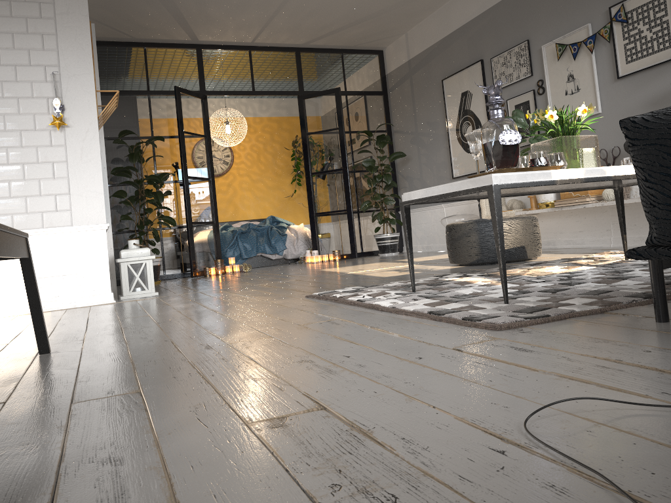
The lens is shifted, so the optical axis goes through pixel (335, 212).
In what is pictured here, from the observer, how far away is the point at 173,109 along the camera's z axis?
7379 mm

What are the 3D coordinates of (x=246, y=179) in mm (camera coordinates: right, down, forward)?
(-1601, -587, 10377)

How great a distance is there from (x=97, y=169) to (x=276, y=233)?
13.2 ft

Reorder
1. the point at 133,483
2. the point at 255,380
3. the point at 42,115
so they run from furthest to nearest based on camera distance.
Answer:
the point at 42,115
the point at 255,380
the point at 133,483

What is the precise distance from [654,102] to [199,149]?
5.01 m

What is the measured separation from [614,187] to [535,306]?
1.70 metres

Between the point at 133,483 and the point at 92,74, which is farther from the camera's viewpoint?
the point at 92,74

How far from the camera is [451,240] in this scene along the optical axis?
4.54 m

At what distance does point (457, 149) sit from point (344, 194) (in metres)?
1.65

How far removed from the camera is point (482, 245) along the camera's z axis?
433 centimetres

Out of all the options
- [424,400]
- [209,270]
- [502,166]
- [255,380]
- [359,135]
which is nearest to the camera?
[424,400]

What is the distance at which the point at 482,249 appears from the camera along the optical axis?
433cm

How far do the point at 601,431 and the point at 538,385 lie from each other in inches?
11.1

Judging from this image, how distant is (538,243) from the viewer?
442 cm

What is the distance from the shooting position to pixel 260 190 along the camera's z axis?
10461mm

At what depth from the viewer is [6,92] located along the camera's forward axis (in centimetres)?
417

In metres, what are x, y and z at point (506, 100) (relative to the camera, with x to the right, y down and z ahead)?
(1.80, -1.17, 6.09)

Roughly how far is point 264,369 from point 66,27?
3.81 metres

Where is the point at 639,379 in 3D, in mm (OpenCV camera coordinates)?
(584, 322, 1115)

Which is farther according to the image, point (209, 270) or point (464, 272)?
point (209, 270)

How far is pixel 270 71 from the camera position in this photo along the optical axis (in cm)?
790

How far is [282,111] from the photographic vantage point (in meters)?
10.7

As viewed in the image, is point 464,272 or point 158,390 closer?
point 158,390
